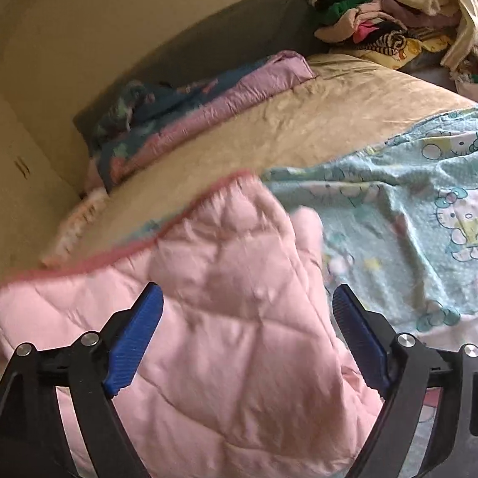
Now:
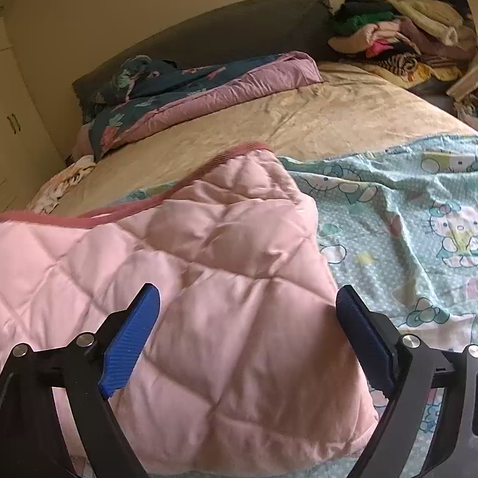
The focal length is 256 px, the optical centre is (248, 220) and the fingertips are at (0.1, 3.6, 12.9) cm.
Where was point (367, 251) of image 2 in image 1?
[374, 256]
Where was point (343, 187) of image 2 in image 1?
[345, 191]
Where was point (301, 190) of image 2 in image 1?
[302, 205]
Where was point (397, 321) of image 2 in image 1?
[407, 327]
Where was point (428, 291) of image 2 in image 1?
[437, 293]
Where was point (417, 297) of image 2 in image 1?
[426, 300]
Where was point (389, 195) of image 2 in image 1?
[391, 192]
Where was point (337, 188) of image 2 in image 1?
[340, 193]
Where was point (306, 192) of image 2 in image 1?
[309, 203]
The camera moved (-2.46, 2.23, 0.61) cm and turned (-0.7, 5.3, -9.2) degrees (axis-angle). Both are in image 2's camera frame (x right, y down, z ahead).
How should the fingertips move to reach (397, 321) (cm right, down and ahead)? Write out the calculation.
Same point in image 1: (407, 327)
Lens distortion: large, but it has little effect on this depth
With the camera's turn undone = (407, 327) rotated by (0.7, -5.3, 9.2) degrees = (358, 339)
Shift in x = 358 - 397 = -39 px
Pixels from centre = 358 - 248 = 110 px
Depth = (focal length * move right - pixels from centre * move ahead) / shift = (256 * (-2.46) - 110 * 0.61) / (-39) = (-629.76 - 67.1) / (-39) = -696.86 / (-39) = 17.9 cm
Right of the camera ≈ 12.8 cm
Down from the camera ≈ 8.7 cm
Offset = (right, down, depth) - fingertips = (12.8, 8.7, 17.9) - (0.1, 3.6, 12.9) = (12.7, 5.1, 5.0) cm
Between the fingers? no
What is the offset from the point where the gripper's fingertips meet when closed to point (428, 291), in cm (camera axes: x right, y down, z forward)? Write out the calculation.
Same point in image 1: (437, 293)
Lens distortion: large, but it has little effect on this depth
With the camera's turn undone = (437, 293) rotated by (0.7, -5.3, 9.2) degrees = (389, 311)
Shift in x = 389 - 428 = -39 px
Pixels from centre = 389 - 248 = 141 px
Depth = (focal length * move right - pixels from centre * move ahead) / shift = (256 * (-2.46) - 141 * 0.61) / (-39) = (-629.76 - 86.01) / (-39) = -715.77 / (-39) = 18.4 cm
Right of the camera ≈ 16.5 cm
Down from the camera ≈ 6.5 cm
Offset = (right, down, depth) - fingertips = (16.5, 6.5, 18.4) - (0.1, 3.6, 12.9) = (16.4, 2.9, 5.5) cm
Between the fingers? no
